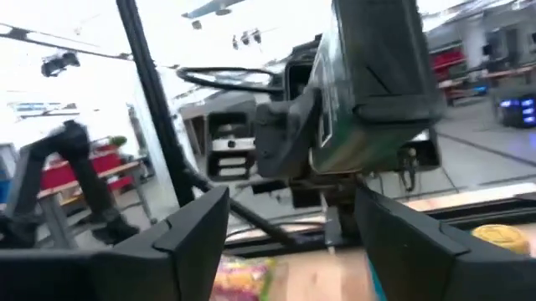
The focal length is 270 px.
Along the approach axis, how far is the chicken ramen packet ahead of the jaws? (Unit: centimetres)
28 centimetres
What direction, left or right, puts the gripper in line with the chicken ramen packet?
Left
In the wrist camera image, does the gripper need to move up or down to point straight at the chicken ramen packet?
Down
